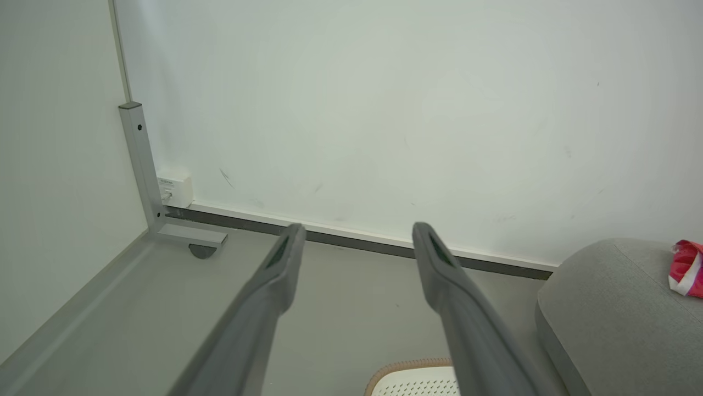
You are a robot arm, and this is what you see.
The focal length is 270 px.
measured depth of pixel (127, 95): 51 cm
pixel (268, 233) observed depth: 83 cm
lens-to-pixel (256, 322) distance: 7 cm
